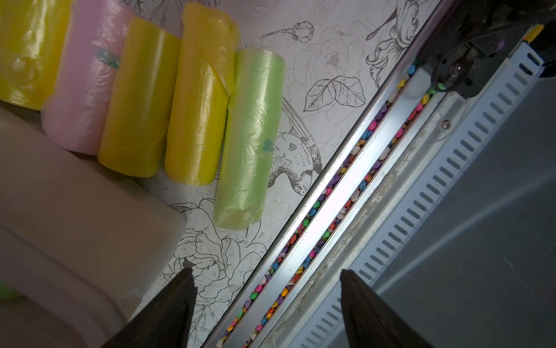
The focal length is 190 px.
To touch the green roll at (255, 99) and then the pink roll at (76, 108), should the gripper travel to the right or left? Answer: left
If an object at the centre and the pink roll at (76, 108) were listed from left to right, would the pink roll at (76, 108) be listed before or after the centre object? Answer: before
